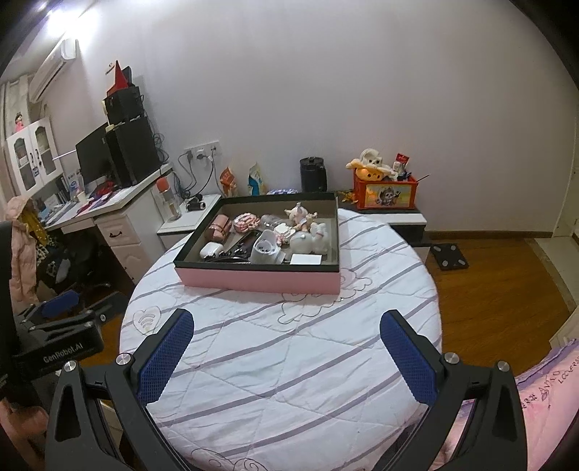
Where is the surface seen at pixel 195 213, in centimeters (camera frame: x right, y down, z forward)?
(-52.3, -20.1, 121.5)

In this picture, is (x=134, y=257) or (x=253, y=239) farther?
(x=134, y=257)

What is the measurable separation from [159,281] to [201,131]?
42.99 inches

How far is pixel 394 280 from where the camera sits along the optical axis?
330mm

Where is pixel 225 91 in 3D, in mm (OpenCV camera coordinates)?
(-328, -867, 980)

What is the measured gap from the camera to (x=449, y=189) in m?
1.17

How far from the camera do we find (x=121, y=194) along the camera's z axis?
0.94 m

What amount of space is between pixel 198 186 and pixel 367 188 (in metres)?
1.04

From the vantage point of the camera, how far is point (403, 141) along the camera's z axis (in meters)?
1.04

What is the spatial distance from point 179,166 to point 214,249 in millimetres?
1146

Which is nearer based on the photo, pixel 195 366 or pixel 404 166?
pixel 195 366

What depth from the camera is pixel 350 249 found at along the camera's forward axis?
0.41 m

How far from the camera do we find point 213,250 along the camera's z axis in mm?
423

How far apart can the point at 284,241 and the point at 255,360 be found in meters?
0.23

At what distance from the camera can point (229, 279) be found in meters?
0.35

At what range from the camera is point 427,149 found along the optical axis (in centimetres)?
104.4

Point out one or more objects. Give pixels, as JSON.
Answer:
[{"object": "white cup", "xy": [266, 248]}, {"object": "flat white card", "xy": [305, 259]}]

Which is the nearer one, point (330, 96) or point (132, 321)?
point (132, 321)
